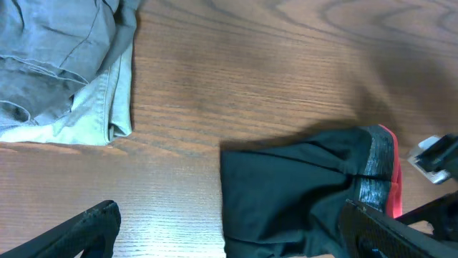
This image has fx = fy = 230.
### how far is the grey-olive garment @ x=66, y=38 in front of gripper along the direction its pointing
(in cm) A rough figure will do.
Around 19 centimeters.

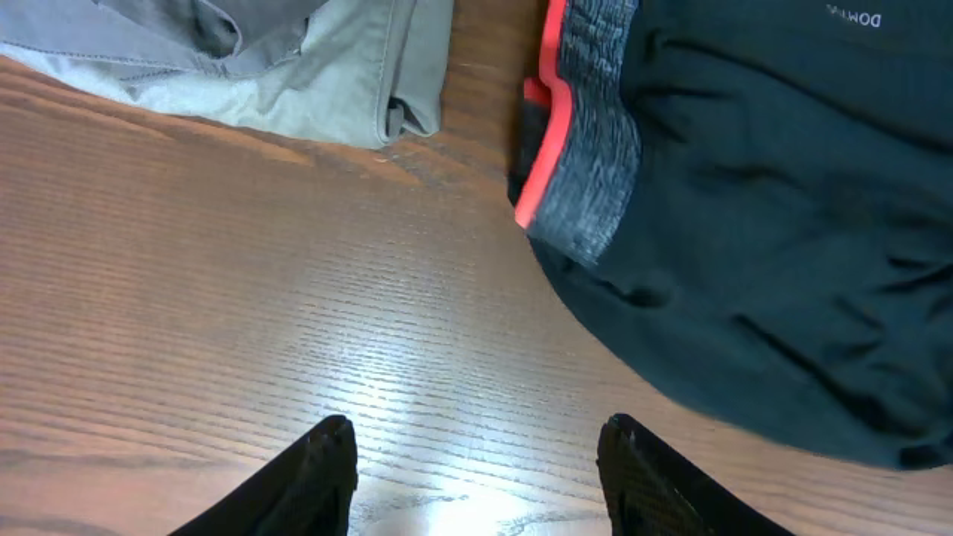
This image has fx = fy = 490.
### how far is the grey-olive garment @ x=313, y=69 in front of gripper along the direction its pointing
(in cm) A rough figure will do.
Around 18 centimeters.

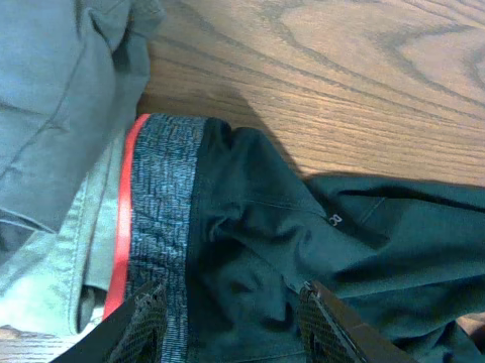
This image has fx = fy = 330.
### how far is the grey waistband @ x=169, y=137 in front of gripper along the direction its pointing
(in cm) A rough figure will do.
Around 12 centimeters.

